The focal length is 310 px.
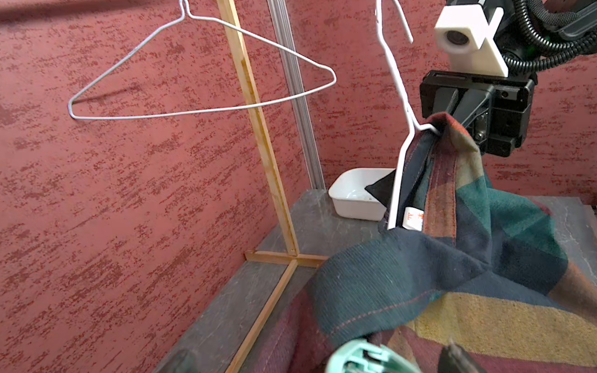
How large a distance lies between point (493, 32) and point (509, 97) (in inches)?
2.33

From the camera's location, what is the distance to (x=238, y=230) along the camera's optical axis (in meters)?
0.76

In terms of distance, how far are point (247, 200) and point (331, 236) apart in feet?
0.73

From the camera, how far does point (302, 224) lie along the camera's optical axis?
85.5cm

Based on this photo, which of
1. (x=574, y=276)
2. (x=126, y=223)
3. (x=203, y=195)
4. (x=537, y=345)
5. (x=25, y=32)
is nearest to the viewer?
(x=537, y=345)

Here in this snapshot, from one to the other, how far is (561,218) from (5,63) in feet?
3.15

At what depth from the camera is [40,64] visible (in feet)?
1.42

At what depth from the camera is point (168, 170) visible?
59.9 cm

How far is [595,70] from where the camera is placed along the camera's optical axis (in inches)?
23.22

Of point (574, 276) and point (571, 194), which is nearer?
point (574, 276)

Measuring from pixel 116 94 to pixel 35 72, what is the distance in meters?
0.10

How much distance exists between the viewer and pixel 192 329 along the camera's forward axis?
24.90 inches

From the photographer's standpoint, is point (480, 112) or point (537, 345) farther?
point (480, 112)

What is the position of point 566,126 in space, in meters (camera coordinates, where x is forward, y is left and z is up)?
(0.655, -0.592, 0.125)

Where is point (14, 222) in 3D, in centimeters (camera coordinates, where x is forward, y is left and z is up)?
(42.0, 35.5, -4.1)

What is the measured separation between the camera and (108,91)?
1.660 feet

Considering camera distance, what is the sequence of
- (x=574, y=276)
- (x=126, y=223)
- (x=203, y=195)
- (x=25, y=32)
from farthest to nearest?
(x=203, y=195) → (x=126, y=223) → (x=25, y=32) → (x=574, y=276)

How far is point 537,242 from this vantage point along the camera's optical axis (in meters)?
0.28

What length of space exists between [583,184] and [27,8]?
3.482 feet

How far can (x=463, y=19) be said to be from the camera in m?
0.24

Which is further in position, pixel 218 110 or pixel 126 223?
pixel 218 110

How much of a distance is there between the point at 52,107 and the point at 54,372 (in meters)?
0.34

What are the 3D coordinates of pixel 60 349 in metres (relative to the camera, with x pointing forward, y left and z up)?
(0.469, 0.334, -0.215)
